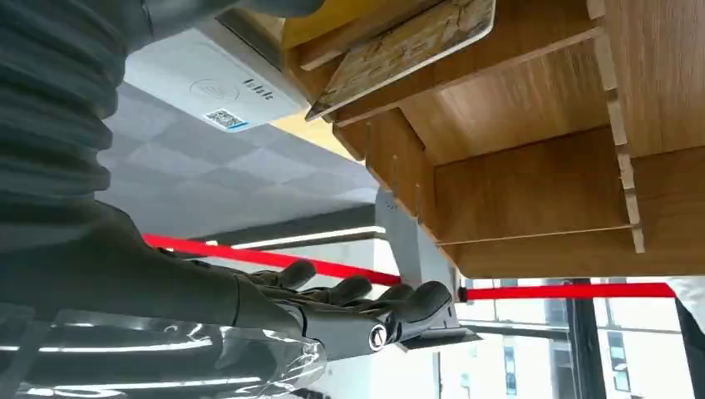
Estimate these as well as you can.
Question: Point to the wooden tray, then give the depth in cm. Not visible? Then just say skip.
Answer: (532, 166), 19.4 centimetres

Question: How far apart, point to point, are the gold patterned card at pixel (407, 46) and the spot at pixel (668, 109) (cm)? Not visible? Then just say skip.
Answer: Close to 14.3 centimetres.

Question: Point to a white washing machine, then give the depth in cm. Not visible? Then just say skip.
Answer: skip

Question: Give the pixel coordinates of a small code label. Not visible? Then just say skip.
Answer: (225, 119)

